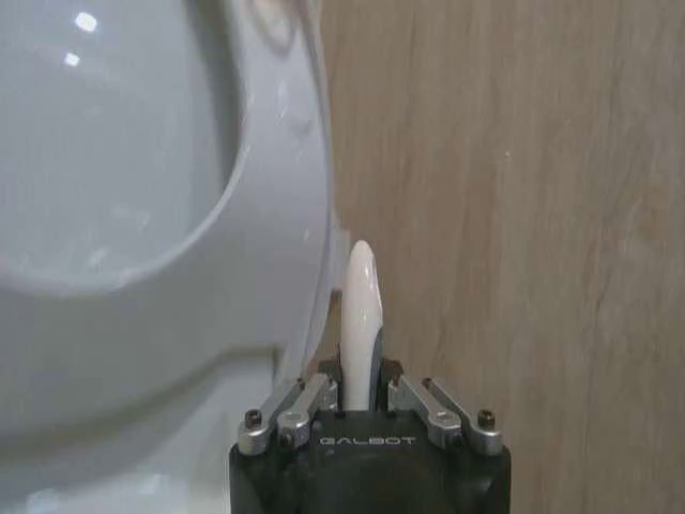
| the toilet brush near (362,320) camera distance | 0.19 m. |
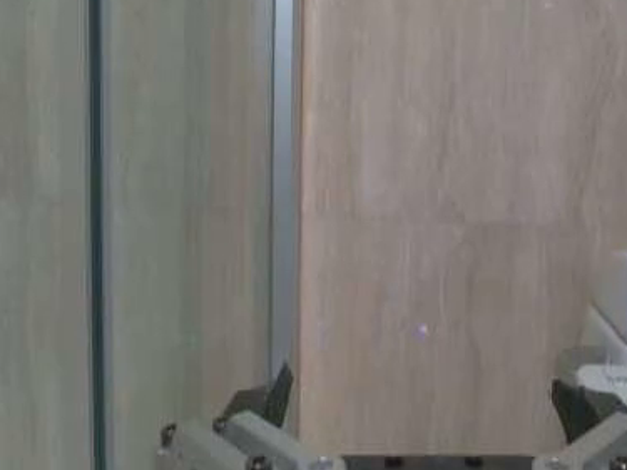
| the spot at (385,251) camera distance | 0.69 m. |
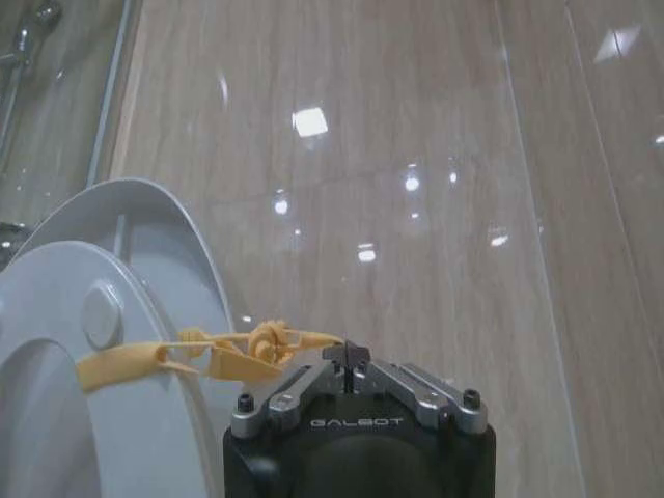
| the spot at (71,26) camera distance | 1.22 m. |
